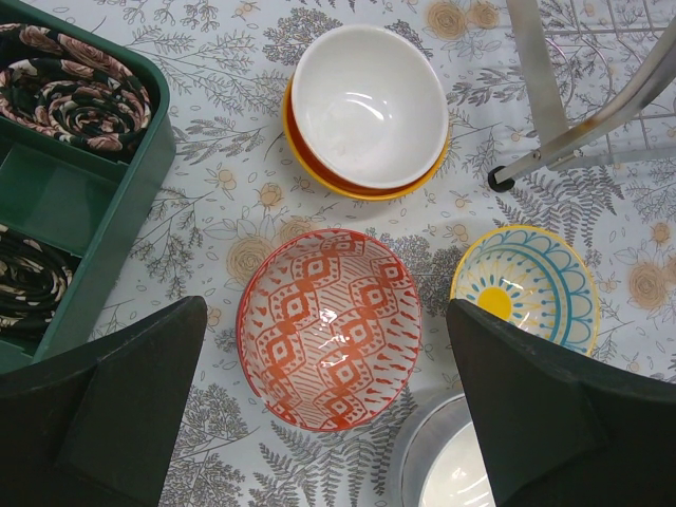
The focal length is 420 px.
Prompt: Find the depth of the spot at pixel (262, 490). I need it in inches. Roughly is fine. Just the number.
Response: 12

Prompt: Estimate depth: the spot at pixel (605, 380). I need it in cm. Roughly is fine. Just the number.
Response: 8

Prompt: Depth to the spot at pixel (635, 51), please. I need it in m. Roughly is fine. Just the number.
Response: 0.42

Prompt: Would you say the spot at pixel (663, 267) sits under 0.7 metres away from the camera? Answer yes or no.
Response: Yes.

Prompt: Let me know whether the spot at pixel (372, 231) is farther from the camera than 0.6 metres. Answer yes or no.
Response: No.

